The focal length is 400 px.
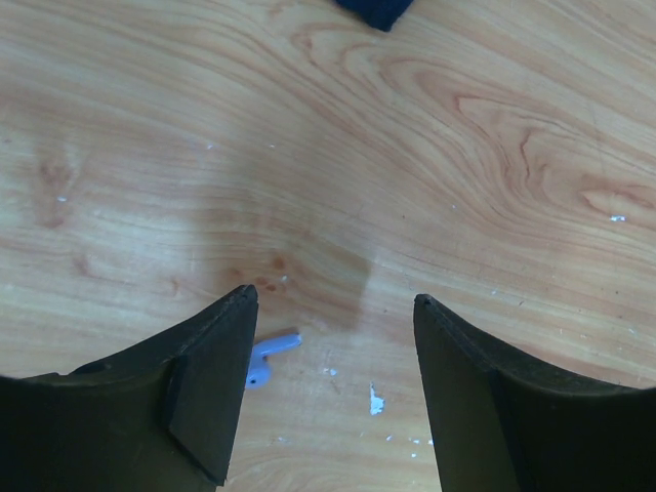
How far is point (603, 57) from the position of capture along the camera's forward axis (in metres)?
0.195

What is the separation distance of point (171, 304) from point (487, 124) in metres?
0.163

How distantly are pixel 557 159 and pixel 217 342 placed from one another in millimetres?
182

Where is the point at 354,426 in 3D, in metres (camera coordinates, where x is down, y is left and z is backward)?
(0.087, -0.010, -0.195)

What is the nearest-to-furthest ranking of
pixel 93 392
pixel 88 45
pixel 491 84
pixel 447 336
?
pixel 93 392
pixel 447 336
pixel 88 45
pixel 491 84

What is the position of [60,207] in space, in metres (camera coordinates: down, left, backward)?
(-0.016, 0.106, -0.154)

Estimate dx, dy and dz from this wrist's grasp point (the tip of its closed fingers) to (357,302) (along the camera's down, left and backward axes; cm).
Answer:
(0.6, -1.1, -3.6)

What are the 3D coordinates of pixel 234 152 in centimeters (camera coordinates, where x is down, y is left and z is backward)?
(-4.0, 4.1, -16.5)

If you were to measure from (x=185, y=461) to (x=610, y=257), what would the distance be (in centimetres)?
22.5

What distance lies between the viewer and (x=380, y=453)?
20.0 cm

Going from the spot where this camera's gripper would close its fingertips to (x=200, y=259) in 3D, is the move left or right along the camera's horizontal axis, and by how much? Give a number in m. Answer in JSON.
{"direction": "left", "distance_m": 0.055}

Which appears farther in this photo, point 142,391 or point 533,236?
point 533,236

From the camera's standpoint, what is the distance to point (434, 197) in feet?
0.611

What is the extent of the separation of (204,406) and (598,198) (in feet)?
0.693

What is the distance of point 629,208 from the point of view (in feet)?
0.693

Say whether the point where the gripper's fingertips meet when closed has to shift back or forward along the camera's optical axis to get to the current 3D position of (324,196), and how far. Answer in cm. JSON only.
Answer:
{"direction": "forward", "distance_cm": 2.6}

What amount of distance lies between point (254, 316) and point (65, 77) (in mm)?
114

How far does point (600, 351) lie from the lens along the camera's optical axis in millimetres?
221

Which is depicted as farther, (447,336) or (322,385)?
(322,385)

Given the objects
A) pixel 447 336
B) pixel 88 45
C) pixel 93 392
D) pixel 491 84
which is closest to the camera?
pixel 93 392

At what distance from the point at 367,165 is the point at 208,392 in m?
0.116

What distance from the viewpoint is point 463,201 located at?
0.190 metres

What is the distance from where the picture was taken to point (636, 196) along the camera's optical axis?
0.692 ft

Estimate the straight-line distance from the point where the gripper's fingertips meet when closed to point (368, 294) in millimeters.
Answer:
41

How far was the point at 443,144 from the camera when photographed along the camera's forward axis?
0.602ft

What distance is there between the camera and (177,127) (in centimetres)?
15.9

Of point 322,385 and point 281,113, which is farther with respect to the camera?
point 322,385
